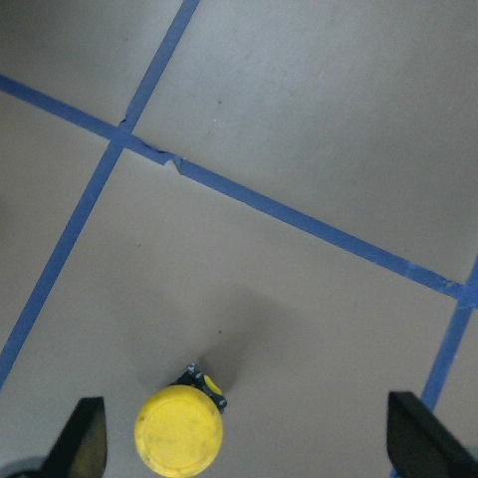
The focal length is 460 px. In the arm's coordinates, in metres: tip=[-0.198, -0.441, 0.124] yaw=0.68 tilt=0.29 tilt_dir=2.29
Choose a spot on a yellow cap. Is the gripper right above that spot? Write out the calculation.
Yellow cap: at (179, 422)
Going straight down, the gripper lands at: (232, 369)
Gap right in the picture ≈ -0.026 m
Gap up in the picture ≈ -0.014 m
Picture right, in the arm's axes = (cos(yaw), sin(yaw)) = (cos(0.68), sin(0.68)) = (0.778, 0.629)
Picture up, in the arm's axes = (-sin(yaw), cos(yaw)) = (-0.629, 0.778)
Move = gap right * picture right + gap up * picture up = -0.026 * (0.778, 0.629) + (-0.014) * (-0.629, 0.778) = (-0.011, -0.027) m
Goal = tip + move = (-0.198, -0.441) + (-0.011, -0.027) = (-0.209, -0.468) m
Length of the move = sqrt((-0.011)^2 + (-0.027)^2) = 0.029 m
Lined up (within 0.02 m)? 0.029 >= 0.02, so no
